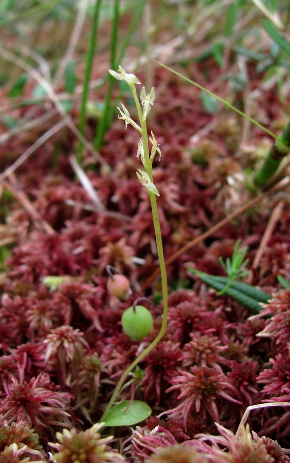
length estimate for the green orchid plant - 3.4 inches.
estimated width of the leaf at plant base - 0.3 inches.
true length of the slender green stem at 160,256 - 3.4 inches.
